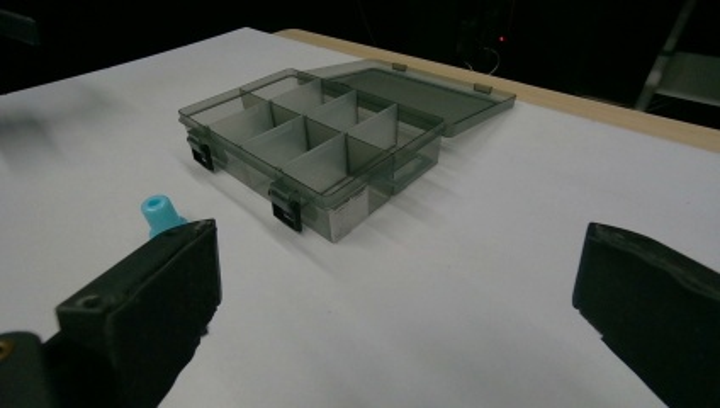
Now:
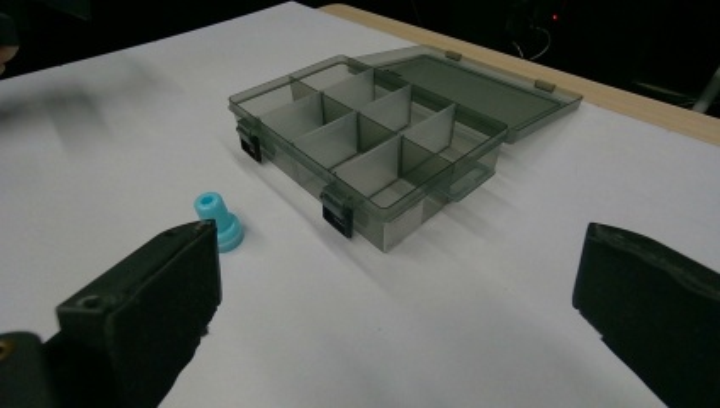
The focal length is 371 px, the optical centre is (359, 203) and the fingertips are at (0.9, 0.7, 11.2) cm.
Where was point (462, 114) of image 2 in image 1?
[404, 114]
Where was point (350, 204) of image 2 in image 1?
[297, 198]
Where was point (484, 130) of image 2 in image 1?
[426, 127]
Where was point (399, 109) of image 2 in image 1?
[346, 113]
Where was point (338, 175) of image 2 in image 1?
[284, 171]
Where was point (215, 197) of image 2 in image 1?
[162, 199]
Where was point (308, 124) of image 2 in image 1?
[257, 130]
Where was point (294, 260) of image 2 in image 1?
[245, 257]
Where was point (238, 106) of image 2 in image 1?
[189, 117]
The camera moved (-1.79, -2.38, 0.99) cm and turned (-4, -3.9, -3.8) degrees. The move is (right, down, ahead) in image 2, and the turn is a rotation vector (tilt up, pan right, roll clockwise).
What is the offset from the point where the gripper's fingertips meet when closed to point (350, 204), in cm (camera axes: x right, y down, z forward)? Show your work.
Match in image 1: (297, 198)
Lens distortion: small
Without the rotation = (297, 198) rotated by (4, 3.9, 3.8) degrees = (324, 169)
Parallax in y = 169 − 204 = -35 px
Pixels from centre = 169 − 203 = -34 px
Depth = (focal length × move down − pixels from centre × move ahead) / parallax = (371 × (-2.38) − (-34) × 0.99) / (-35) = (-882.98 − (-33.66)) / (-35) = -849.32 / (-35) = 24.3 cm
Right of the camera = (x − centre x) × depth / focal length = (350 − 359) × 24.3 / 371 = -0.6 cm
Down from the camera = (y − centre y) × depth / focal length = (204 − 203) × 24.3 / 371 = 0.1 cm
Offset = (right, down, depth) − fingertips = (-0.6, 0.1, 24.3) − (0.9, 0.7, 11.2) = (-1.5, -0.6, 13.1) cm
Between the fingers? no
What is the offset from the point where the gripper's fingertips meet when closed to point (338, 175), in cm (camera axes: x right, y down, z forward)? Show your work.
Match in image 1: (284, 171)
Lens distortion: small
Without the rotation = (284, 171) rotated by (4, 3.9, 3.8) degrees = (313, 141)
Parallax in y = 141 − 175 = -34 px
Pixels from centre = 141 − 203 = -62 px
Depth = (focal length × move down − pixels from centre × move ahead) / parallax = (371 × (-2.38) − (-62) × 0.99) / (-34) = (-882.98 − (-61.38)) / (-34) = -821.6 / (-34) = 24.2 cm
Right of the camera = (x − centre x) × depth / focal length = (338 − 359) × 24.2 / 371 = -1.4 cm
Down from the camera = (y − centre y) × depth / focal length = (175 − 203) × 24.2 / 371 = -1.8 cm
Offset = (right, down, depth) − fingertips = (-1.4, -1.8, 24.2) − (0.9, 0.7, 11.2) = (-2.3, -2.5, 13.0) cm
Between the fingers? no
